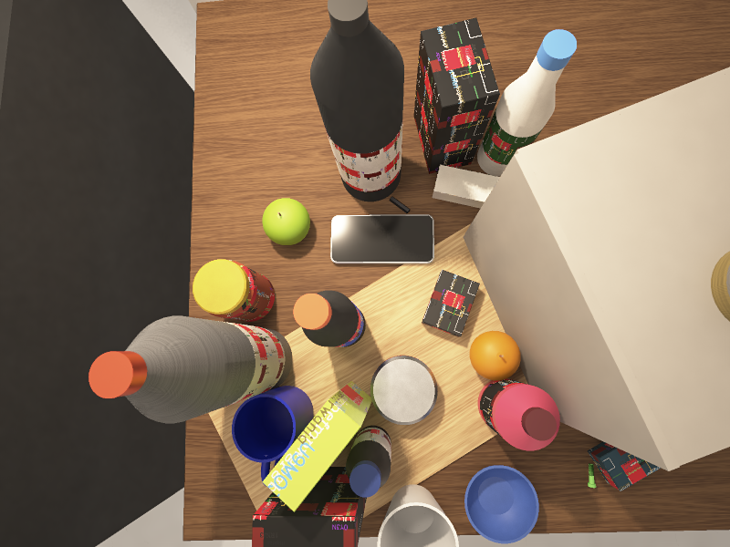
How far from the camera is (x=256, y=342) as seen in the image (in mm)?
446

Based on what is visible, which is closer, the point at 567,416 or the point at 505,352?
the point at 567,416

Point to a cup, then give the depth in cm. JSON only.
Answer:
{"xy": [416, 521], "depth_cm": 52.5}

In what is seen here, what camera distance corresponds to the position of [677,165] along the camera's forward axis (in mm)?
324

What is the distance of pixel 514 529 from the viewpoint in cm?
50.5

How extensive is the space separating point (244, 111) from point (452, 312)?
1.440 ft

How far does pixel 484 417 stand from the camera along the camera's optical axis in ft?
1.681

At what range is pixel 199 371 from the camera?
0.326m

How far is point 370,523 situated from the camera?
53.5cm

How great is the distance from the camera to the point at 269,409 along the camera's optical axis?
562 millimetres

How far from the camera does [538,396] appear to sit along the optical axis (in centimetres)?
44.2

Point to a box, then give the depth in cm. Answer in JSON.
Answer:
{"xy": [451, 303], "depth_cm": 54.7}

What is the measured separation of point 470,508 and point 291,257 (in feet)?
1.313

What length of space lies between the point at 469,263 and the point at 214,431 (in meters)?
0.418

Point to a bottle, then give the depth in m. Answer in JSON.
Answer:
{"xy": [519, 413], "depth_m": 0.429}

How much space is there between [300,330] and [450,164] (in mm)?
315

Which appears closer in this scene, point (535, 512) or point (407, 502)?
point (407, 502)

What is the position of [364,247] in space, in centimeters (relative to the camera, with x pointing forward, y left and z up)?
(58.6, 0.1, 3.6)

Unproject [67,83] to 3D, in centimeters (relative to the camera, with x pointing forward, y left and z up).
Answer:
(56.7, 40.3, 25.8)

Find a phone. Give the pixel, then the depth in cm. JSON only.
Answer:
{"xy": [382, 239], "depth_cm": 58.7}

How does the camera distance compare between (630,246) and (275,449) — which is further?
(275,449)
